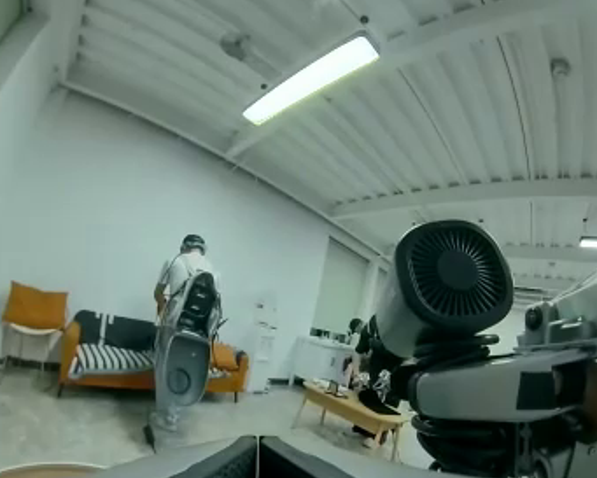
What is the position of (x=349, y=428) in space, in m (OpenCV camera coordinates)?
(0.598, 1.913, 2.283)

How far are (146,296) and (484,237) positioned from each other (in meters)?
2.867

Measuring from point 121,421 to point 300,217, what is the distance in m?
3.511

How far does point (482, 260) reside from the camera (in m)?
0.156

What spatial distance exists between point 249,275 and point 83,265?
6.416 feet

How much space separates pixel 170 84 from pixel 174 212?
4.406ft

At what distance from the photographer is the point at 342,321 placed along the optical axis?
4708 mm

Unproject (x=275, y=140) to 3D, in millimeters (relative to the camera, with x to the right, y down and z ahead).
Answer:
(-250, -1176, 3173)

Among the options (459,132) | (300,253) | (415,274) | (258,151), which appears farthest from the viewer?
(300,253)

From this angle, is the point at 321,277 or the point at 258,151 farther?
the point at 321,277

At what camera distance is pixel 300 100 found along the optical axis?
6.555 ft

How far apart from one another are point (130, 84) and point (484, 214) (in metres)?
4.554

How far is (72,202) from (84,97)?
47.20 inches

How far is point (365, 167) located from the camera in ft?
10.955

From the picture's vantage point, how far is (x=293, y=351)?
3751 mm

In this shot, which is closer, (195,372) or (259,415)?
(195,372)

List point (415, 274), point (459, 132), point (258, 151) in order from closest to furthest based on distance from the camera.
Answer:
point (415, 274), point (459, 132), point (258, 151)

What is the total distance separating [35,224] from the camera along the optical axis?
174.2cm

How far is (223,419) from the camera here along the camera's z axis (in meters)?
1.857

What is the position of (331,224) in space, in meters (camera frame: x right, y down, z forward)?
(0.579, -0.249, 4.710)

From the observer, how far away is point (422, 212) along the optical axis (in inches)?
155.15

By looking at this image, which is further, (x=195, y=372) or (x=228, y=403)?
(x=228, y=403)

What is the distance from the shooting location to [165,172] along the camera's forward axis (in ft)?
9.071
